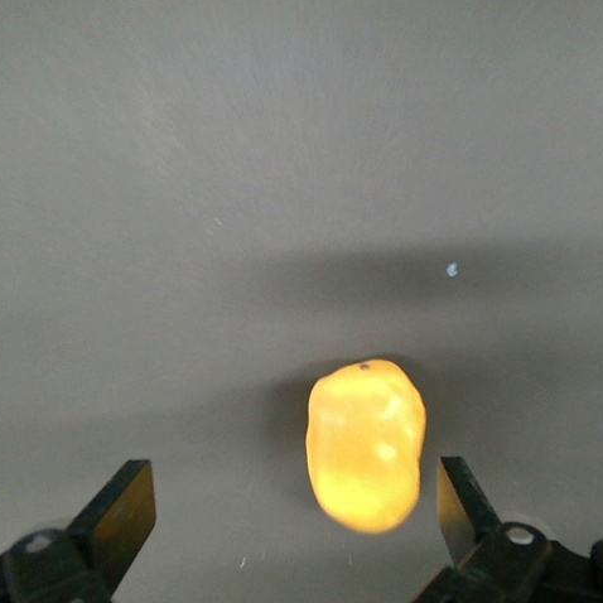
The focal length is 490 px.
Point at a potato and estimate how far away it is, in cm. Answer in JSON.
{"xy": [366, 442], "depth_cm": 23.5}
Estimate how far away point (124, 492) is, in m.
0.13
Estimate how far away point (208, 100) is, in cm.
24.2
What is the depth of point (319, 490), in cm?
24.5
